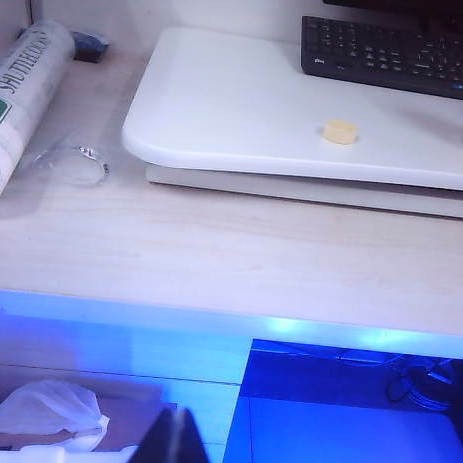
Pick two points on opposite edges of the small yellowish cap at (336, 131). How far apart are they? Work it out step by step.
True size ≈ 3.6 cm
Opposite edges: (322, 129), (357, 134)
Size in pixels = √((357 − 322)² + (134 − 129)²) = 35 px
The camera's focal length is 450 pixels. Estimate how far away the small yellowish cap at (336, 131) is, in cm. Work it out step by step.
Depth = focal length × true size ÷ size in pixels = 450 × 3.6 ÷ 35 = 46.3 cm
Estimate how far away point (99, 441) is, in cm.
57.4
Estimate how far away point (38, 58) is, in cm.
52.4
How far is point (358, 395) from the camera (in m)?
1.20
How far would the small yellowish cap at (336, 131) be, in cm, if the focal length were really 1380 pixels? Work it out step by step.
Depth = focal length × true size ÷ size in pixels = 1380 × 3.6 ÷ 35 = 141.9 cm
